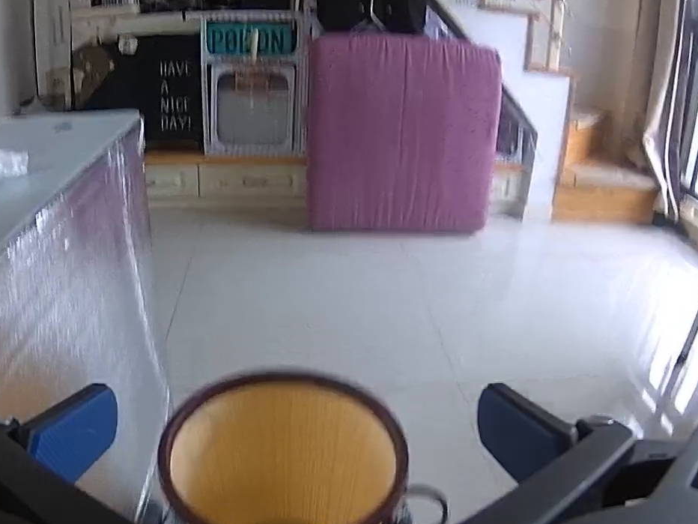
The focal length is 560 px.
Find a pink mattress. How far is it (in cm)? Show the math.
Position in the image: (404, 113)
Edges: (402, 230), (405, 35)
Size in the image = √((405 − 402)² + (230 − 35)²) = 195 px
Actual size ≈ 76.6 cm
Depth = focal length × actual size ÷ size in the image = 560 × 76.6 ÷ 195 = 220.0 cm
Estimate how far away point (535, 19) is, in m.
2.081
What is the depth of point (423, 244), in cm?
218.3
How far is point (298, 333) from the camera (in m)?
1.626
